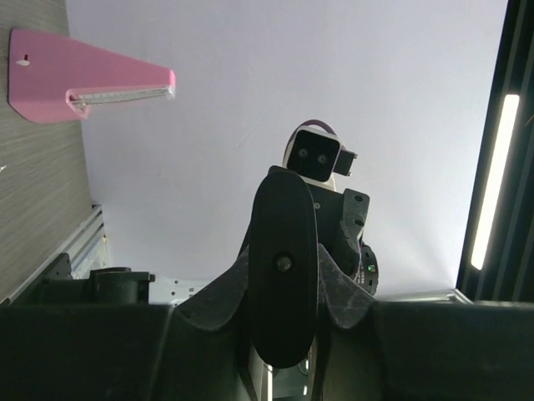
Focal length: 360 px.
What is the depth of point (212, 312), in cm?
7.6
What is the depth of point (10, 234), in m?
0.454
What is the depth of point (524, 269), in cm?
229.9
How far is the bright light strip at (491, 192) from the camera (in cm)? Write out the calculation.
True size ≈ 124.3 cm
Edge pixels: (475, 268), (512, 94)
Size in pixels = √((512 - 475)² + (268 - 94)²) = 178 px
Distance from the camera = focal length × true size / size in pixels = 360 × 124.3 / 178 = 251.4 cm
